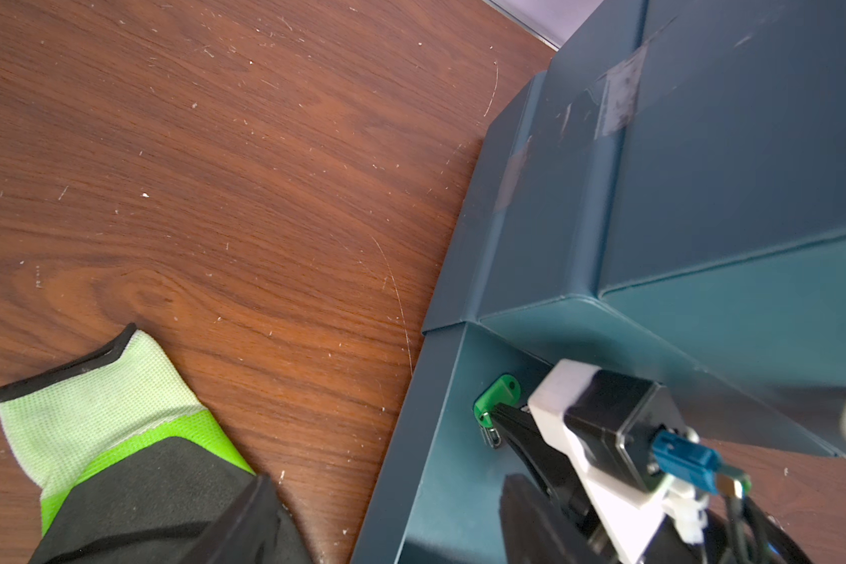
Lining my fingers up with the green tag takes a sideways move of 9.4 centimeters right.
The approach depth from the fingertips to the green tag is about 14.3 centimeters.
